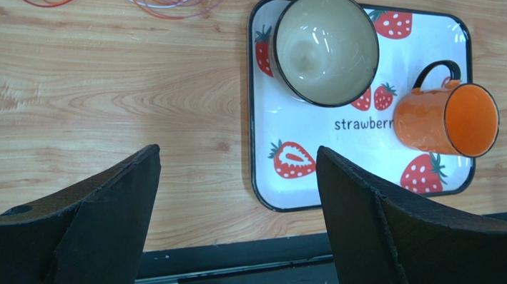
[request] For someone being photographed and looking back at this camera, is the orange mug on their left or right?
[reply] left
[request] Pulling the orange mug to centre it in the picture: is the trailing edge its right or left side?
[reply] right
